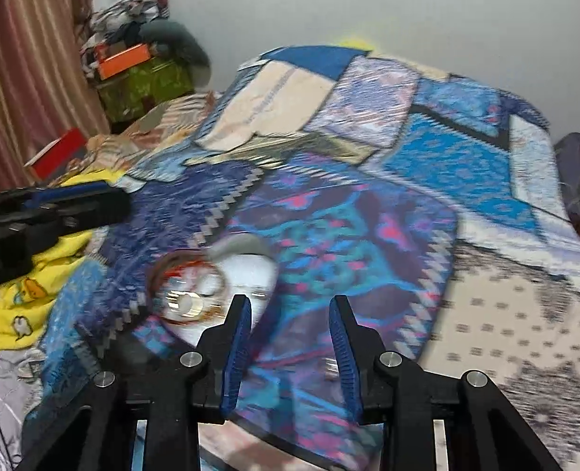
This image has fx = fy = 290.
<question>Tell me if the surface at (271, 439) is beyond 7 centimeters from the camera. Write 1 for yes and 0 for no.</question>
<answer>1</answer>
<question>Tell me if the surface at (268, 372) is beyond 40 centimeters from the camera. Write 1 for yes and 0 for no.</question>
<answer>0</answer>
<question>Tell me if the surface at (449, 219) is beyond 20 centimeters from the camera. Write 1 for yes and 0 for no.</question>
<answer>1</answer>
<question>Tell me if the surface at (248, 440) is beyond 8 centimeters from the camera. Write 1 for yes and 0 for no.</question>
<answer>1</answer>
